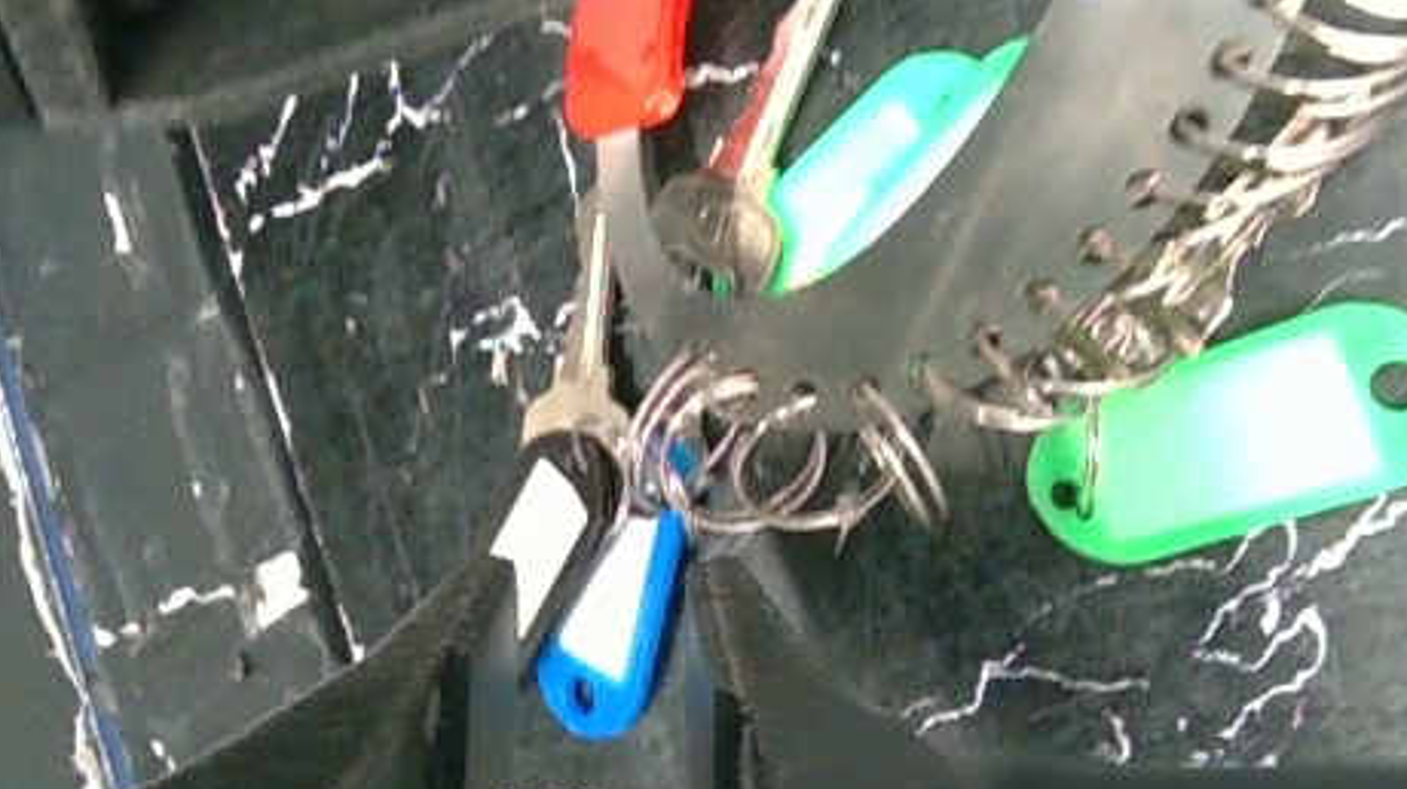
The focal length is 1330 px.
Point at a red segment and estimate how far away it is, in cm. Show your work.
Position in the image: (628, 22)
Edges: (569, 44), (684, 57)
Apparent size = √((684 - 569)² + (57 - 44)²) = 116 px
Physical size ≈ 1.6 cm
Distance from the camera = focal length · physical size / apparent size = 1330 · 1.6 / 116 = 18.3 cm
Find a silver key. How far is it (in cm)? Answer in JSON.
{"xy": [711, 206], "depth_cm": 18.3}
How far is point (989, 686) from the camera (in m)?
0.176
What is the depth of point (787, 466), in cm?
18.5
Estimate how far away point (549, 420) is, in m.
0.206
